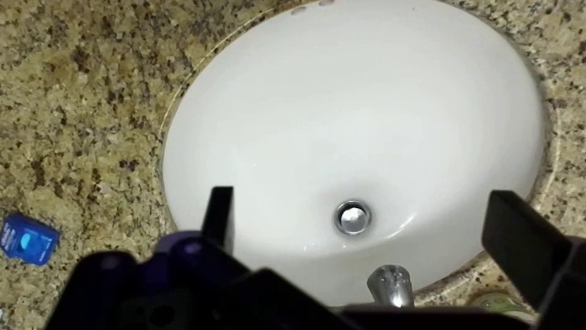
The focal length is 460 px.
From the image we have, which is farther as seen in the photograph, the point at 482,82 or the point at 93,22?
the point at 482,82

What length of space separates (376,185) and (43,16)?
388 mm

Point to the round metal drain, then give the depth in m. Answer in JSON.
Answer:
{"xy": [353, 218], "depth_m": 0.524}

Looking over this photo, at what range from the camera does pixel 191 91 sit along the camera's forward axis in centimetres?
47.3

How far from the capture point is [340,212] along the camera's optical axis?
522 mm

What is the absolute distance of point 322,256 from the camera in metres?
0.533

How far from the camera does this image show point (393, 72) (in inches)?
19.05

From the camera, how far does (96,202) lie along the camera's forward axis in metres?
0.498

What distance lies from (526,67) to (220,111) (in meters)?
0.321

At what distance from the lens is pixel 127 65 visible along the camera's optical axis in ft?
1.525

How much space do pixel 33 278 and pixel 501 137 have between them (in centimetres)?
54.2

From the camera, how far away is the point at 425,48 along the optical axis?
477 mm

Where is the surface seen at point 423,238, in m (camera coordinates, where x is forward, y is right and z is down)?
(0.537, 0.149, 0.084)

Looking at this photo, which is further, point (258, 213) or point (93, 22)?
point (258, 213)

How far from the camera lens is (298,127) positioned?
494mm

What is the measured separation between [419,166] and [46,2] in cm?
42.2

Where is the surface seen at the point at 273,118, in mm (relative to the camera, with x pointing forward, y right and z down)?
(489, -21, -50)
